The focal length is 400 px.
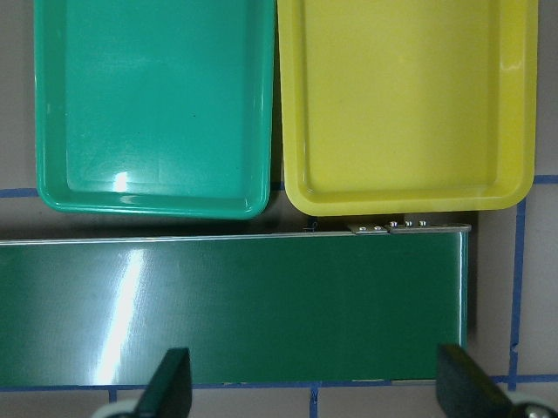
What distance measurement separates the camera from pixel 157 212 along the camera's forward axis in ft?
1.439

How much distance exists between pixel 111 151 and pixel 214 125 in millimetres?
121

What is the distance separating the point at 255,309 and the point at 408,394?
0.232 meters

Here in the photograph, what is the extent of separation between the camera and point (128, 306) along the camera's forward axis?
406 millimetres

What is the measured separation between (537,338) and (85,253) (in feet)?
1.690

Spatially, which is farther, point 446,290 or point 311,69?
point 311,69

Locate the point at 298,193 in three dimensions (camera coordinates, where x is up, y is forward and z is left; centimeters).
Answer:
(1.4, 43.1, -1.5)

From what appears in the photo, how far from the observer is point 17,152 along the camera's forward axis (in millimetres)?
457

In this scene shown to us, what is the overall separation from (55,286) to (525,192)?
1.630 ft

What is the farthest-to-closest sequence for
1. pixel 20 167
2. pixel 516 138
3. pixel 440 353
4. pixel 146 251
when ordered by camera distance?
1. pixel 20 167
2. pixel 516 138
3. pixel 146 251
4. pixel 440 353

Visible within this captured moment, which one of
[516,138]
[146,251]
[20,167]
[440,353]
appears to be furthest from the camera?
[20,167]

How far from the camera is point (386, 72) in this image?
44.2cm

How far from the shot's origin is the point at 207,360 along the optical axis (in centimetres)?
41.0

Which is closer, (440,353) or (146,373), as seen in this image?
(440,353)

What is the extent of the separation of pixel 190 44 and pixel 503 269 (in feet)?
1.433

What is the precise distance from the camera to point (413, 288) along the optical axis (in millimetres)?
400

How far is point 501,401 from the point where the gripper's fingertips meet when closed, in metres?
0.070

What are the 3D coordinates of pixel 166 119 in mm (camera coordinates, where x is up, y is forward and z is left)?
(97, 450, 132)

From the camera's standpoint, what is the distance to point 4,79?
1.468 feet

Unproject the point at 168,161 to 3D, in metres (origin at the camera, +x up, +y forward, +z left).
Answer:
(0.051, 0.455, 0.130)

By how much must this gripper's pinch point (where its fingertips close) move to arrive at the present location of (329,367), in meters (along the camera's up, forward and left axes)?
(-0.103, 0.249, -0.035)

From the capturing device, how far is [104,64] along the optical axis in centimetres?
44.4

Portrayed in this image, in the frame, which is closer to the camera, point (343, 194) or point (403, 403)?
point (343, 194)

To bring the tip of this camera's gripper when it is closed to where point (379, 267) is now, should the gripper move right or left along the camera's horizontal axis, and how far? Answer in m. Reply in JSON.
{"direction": "right", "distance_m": 0.084}

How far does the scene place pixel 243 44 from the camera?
1.444 feet

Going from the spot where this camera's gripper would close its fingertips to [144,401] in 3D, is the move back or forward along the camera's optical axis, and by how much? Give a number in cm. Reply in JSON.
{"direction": "back", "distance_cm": 4.9}

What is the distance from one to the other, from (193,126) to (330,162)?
157 mm
